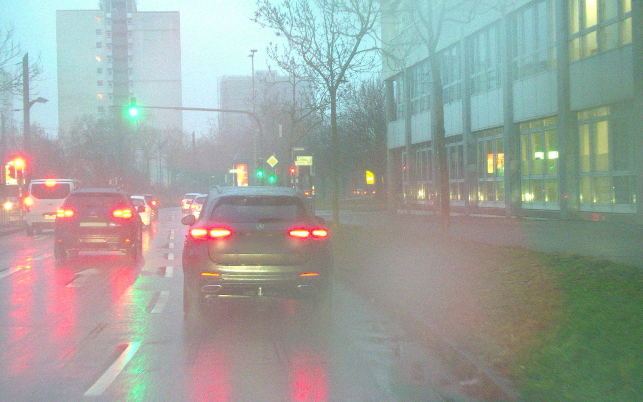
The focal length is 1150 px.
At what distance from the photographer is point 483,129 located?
42058mm

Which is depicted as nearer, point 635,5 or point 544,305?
point 544,305

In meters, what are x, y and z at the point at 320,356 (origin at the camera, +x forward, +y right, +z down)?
(13.26, 0.02, 1.84)

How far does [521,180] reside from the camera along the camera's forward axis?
37.1m

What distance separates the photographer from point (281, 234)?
43.7ft

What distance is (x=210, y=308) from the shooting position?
13231 millimetres

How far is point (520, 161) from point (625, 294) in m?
25.1

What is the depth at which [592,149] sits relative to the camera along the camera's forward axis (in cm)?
3163

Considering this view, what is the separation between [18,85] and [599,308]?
114 ft

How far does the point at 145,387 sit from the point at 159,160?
2573 millimetres

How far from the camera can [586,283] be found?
13.6 m

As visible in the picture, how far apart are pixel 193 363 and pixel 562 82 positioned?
875 inches

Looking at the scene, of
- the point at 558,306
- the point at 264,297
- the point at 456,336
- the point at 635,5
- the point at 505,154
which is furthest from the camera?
the point at 505,154

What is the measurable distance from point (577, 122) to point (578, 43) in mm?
2178

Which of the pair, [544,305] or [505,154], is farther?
[505,154]

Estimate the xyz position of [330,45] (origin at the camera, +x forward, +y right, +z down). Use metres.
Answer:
(31.41, 0.30, -4.13)

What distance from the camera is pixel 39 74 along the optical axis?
42.2 m

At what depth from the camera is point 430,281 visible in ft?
54.2

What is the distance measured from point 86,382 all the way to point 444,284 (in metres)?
7.58

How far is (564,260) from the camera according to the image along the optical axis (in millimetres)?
16693

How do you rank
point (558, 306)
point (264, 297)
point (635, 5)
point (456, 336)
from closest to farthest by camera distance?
1. point (456, 336)
2. point (558, 306)
3. point (264, 297)
4. point (635, 5)

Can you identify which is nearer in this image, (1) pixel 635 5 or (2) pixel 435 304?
(2) pixel 435 304

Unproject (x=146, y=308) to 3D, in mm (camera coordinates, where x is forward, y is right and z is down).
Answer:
(13109, -1974, 1264)
